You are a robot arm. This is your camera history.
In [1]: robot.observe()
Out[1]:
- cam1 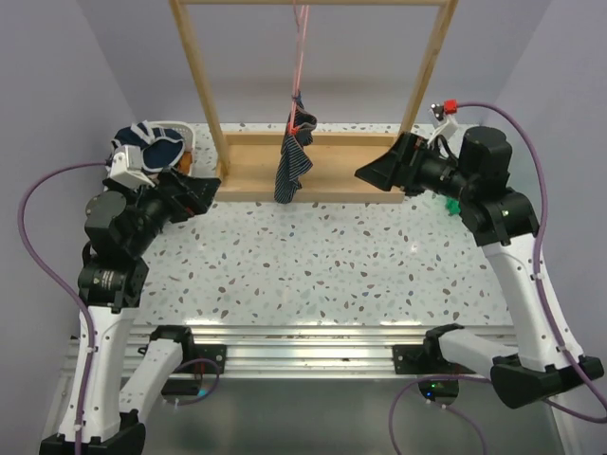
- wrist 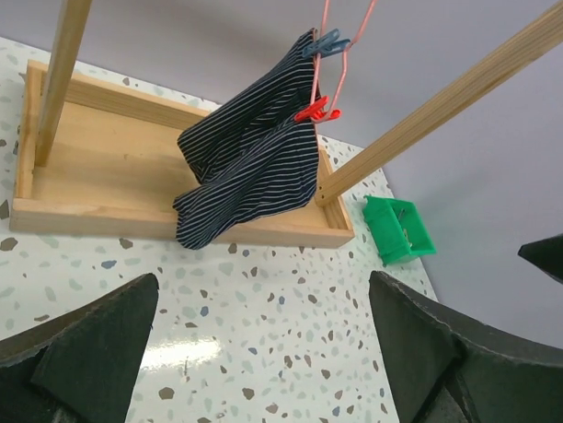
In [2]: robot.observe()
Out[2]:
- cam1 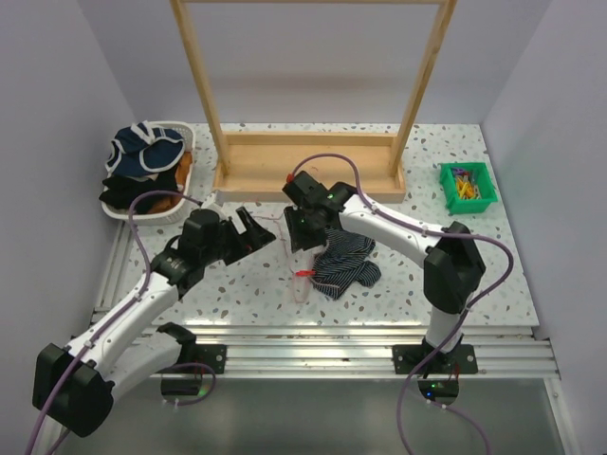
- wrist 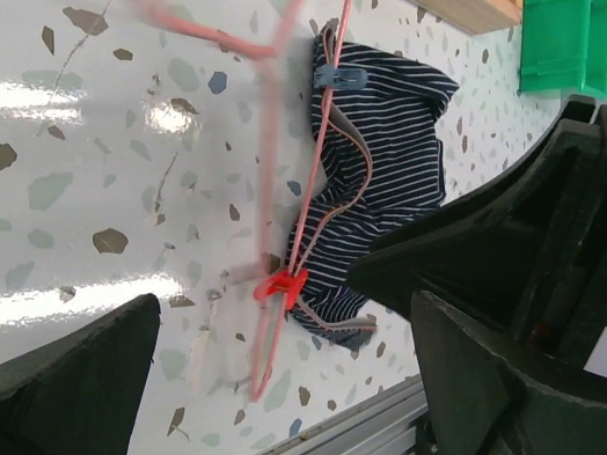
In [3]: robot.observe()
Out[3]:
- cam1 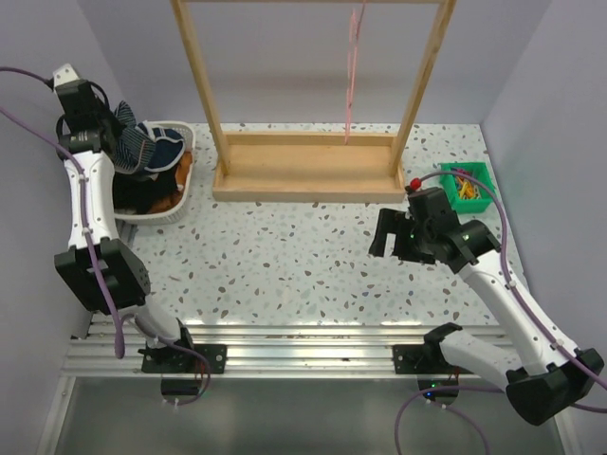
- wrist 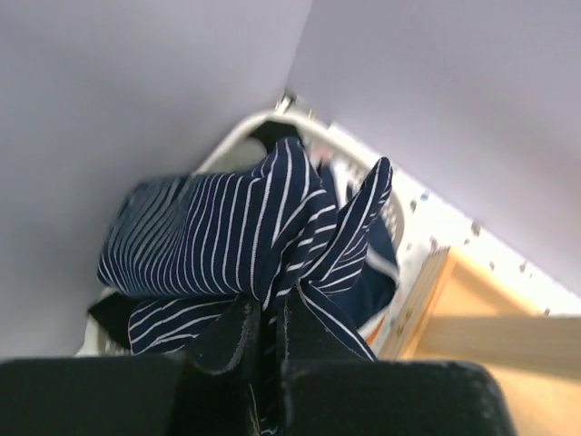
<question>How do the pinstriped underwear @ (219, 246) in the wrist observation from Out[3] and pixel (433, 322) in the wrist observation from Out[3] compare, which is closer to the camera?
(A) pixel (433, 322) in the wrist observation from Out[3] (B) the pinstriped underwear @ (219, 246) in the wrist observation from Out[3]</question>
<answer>(B) the pinstriped underwear @ (219, 246) in the wrist observation from Out[3]</answer>
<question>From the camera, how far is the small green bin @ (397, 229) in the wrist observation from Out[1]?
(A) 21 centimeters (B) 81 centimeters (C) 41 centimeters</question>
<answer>(B) 81 centimeters</answer>
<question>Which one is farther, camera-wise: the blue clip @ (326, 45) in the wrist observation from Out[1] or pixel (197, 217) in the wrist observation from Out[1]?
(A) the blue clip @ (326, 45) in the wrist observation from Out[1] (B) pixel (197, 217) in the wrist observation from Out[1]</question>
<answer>(B) pixel (197, 217) in the wrist observation from Out[1]</answer>
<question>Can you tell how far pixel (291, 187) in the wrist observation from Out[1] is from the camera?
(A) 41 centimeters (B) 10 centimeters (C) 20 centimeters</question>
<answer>(A) 41 centimeters</answer>
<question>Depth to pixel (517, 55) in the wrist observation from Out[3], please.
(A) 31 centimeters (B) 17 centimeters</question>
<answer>(A) 31 centimeters</answer>
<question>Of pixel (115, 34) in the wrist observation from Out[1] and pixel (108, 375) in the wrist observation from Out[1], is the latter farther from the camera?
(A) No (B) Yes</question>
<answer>(A) No</answer>
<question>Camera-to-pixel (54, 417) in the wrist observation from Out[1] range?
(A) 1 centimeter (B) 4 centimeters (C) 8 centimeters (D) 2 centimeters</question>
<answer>(C) 8 centimeters</answer>
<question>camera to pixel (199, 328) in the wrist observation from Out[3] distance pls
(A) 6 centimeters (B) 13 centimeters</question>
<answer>(B) 13 centimeters</answer>
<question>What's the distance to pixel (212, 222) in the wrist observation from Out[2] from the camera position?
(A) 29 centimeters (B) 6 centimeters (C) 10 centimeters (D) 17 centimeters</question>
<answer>(A) 29 centimeters</answer>
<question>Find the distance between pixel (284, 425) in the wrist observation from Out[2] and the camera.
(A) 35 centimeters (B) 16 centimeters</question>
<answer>(A) 35 centimeters</answer>
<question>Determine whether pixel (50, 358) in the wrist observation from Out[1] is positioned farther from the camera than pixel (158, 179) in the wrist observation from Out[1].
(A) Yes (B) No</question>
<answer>(B) No</answer>
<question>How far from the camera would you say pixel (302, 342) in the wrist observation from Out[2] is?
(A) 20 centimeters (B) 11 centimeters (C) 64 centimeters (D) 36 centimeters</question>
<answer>(D) 36 centimeters</answer>
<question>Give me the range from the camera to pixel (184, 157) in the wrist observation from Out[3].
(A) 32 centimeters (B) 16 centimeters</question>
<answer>(A) 32 centimeters</answer>
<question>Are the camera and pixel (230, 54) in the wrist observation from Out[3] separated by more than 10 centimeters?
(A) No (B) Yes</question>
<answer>(B) Yes</answer>
